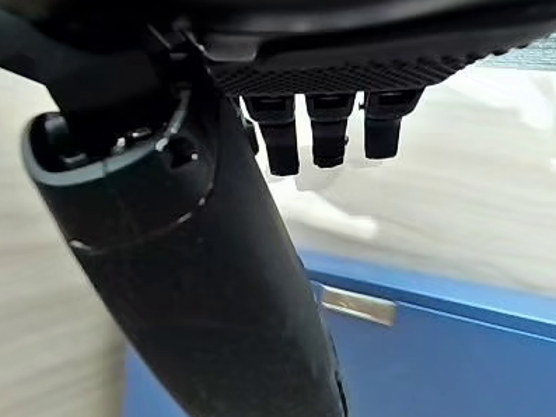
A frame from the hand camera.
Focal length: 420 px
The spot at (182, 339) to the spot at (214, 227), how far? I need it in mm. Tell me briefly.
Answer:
The distance is about 23 millimetres.
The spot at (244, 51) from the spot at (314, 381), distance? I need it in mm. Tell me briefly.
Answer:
Best guess: 69 millimetres.
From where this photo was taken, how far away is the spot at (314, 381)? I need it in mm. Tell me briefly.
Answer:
92 millimetres, roughly.
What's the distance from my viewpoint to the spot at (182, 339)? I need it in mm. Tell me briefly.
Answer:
That's 74 millimetres.
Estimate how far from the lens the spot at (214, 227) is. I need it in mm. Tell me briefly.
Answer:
Around 65 millimetres.
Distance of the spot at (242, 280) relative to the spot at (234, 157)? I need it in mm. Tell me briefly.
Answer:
Somewhere around 21 millimetres.
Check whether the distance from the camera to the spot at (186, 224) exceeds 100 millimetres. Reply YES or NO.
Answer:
NO.
